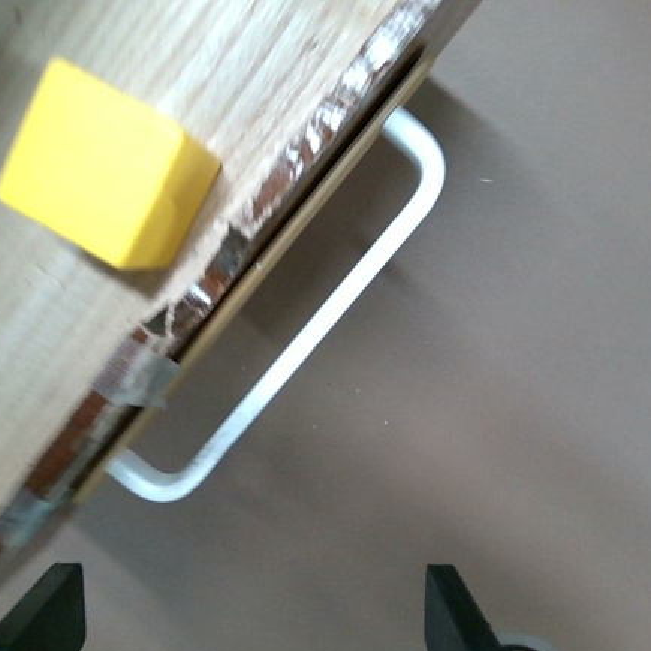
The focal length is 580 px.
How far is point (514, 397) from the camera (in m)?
0.341
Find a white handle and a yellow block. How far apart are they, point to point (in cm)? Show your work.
White handle: at (403, 130), depth ≈ 18.9 cm
Yellow block: at (104, 171), depth ≈ 18.4 cm
Difference in the image plane ≈ 9.7 cm
Depth difference = 18.9 - 18.4 = 0.5 cm
Total distance = √(difference in the image plane² + depth difference²) = √(9.7² + 0.5²) = 9.7 cm
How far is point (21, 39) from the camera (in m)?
0.230
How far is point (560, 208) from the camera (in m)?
0.323
